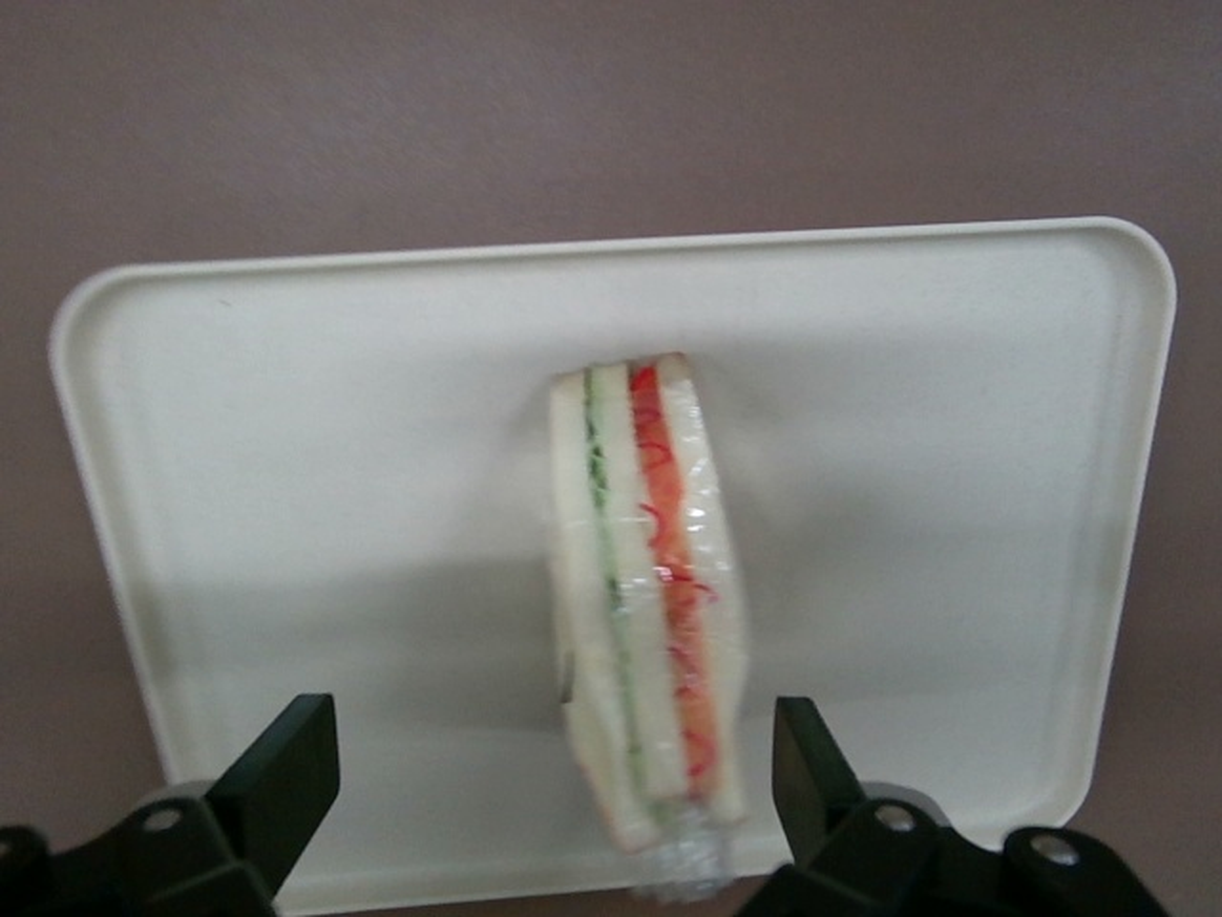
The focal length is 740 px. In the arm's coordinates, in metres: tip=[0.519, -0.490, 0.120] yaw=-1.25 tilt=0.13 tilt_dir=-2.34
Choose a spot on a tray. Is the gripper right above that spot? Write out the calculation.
Tray: at (287, 497)
Going straight down, the gripper lands at: (562, 614)
Offset right in the picture ≈ -0.098 m
Offset up in the picture ≈ 0.014 m
Picture right, in the arm's axes = (cos(yaw), sin(yaw)) = (cos(-1.25), sin(-1.25)) = (0.315, -0.949)
Picture up, in the arm's axes = (-sin(yaw), cos(yaw)) = (0.949, 0.315)
Move = offset right × picture right + offset up × picture up = -0.098 × (0.315, -0.949) + 0.014 × (0.949, 0.315) = (-0.018, 0.097) m
Target = tip + move = (0.519, -0.490) + (-0.018, 0.097) = (0.501, -0.393) m
Length of the move = √((-0.018)² + 0.097²) = 0.099 m
Lined up (within 0.02 m)? 0.099 ≥ 0.02, so no
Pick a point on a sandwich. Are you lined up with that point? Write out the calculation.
Sandwich: at (644, 608)
Going straight down, the gripper lands at: (562, 614)
Offset right in the picture ≈ 0.022 m
Offset up in the picture ≈ 0.003 m
Picture right, in the arm's axes = (cos(yaw), sin(yaw)) = (cos(-1.25), sin(-1.25)) = (0.315, -0.949)
Picture up, in the arm's axes = (-sin(yaw), cos(yaw)) = (0.949, 0.315)
Move = offset right × picture right + offset up × picture up = 0.022 × (0.315, -0.949) + 0.003 × (0.949, 0.315) = (0.010, -0.020) m
Target = tip + move = (0.519, -0.490) + (0.010, -0.020) = (0.529, -0.510) m
Length of the move = √(0.010² + (-0.020)²) = 0.022 m
Lined up (within 0.02 m)? 0.022 ≥ 0.02, so no
